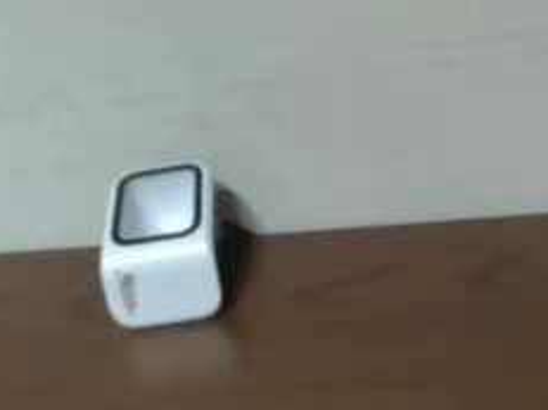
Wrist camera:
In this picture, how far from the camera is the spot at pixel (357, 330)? I'd say 532 millimeters.
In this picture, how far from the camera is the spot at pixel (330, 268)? I'd say 609 millimeters.
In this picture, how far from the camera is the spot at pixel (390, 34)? I'd say 578 millimeters.
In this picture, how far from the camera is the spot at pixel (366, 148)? I'd say 624 millimeters.
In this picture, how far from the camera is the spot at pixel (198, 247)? I'd say 555 millimeters.
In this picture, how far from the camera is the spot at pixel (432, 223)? I'd say 638 millimeters.
